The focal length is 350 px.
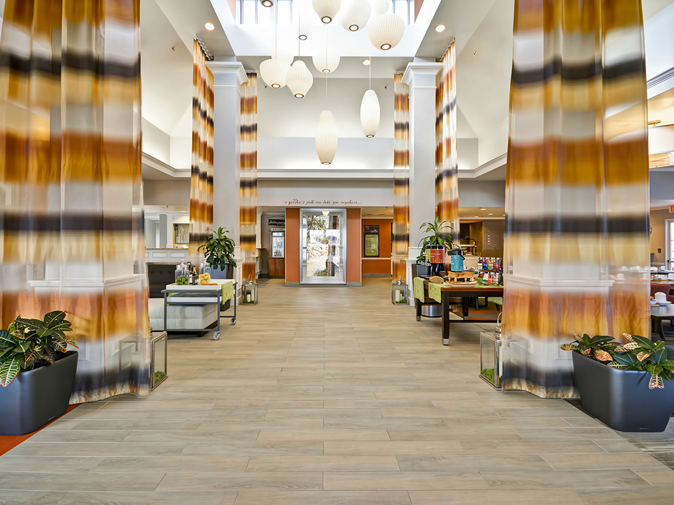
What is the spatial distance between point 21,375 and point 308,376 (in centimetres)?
212

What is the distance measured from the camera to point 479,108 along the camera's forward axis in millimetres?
9990

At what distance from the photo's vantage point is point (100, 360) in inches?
108

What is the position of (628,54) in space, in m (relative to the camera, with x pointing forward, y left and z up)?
(2.80, -2.24, 1.53)

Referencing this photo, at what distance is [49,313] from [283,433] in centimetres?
186

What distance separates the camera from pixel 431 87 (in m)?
7.57

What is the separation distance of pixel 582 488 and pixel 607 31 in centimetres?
325

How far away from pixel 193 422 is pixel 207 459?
51 cm

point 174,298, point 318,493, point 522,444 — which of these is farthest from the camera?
point 174,298

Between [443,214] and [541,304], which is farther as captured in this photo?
[443,214]

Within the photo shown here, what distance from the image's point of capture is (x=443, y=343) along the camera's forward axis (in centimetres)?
454

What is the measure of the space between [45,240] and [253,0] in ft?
25.3

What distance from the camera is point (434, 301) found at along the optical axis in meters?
5.81

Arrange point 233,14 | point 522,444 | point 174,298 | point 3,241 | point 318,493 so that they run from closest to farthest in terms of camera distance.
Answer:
point 318,493 → point 522,444 → point 3,241 → point 174,298 → point 233,14

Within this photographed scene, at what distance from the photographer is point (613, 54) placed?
9.37 feet

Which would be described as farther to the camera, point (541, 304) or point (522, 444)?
point (541, 304)

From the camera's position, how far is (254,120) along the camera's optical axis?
330 inches

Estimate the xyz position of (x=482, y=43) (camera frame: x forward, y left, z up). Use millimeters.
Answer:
(7829, -3176, 4558)

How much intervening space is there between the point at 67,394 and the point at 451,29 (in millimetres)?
7590

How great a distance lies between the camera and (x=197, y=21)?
6.11 m

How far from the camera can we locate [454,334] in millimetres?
5114

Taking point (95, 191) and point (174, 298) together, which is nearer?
point (95, 191)

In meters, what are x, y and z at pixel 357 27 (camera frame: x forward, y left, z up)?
(4.86, -0.28, 3.09)
